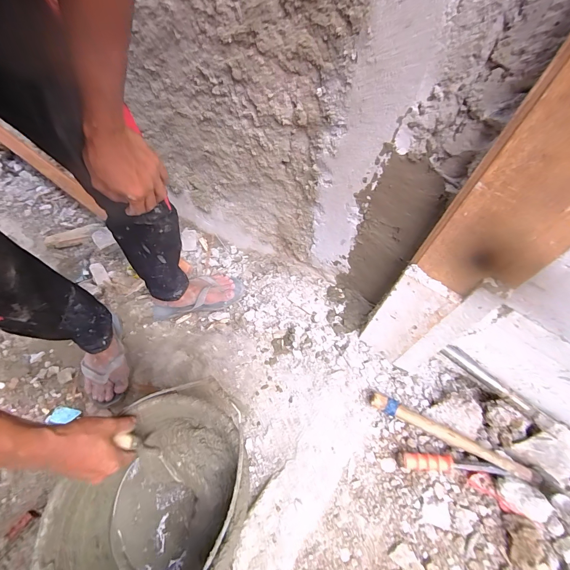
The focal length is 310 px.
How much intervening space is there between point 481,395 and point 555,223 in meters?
0.479

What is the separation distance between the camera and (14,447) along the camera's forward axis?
1.098 ft

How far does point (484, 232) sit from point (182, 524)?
668mm

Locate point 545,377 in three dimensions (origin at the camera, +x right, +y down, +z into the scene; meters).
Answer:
(0.478, 0.170, 0.566)

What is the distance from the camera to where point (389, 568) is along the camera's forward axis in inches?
21.39

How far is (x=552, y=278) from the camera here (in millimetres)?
452

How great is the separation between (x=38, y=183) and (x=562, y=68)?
4.810 ft

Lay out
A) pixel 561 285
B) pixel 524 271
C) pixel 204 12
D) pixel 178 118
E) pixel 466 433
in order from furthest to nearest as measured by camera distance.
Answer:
pixel 178 118 → pixel 466 433 → pixel 204 12 → pixel 561 285 → pixel 524 271

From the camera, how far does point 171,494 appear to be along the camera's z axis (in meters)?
0.553

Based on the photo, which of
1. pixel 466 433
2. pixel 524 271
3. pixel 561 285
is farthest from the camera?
pixel 466 433

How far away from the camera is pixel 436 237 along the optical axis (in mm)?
437

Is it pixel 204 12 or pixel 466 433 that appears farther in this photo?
pixel 466 433

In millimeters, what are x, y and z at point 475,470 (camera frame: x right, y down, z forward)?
(358, 347, 580)

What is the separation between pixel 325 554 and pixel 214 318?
54.2 cm

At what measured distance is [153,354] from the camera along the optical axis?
31.89 inches

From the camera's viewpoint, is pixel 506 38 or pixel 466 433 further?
pixel 466 433

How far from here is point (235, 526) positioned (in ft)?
1.337

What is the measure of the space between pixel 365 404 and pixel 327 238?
37.0cm

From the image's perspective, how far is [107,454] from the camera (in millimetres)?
416

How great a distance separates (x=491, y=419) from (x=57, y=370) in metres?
1.003

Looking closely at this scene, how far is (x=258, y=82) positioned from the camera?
0.552 m

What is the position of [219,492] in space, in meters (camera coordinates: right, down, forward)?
(-0.109, 0.342, 0.509)
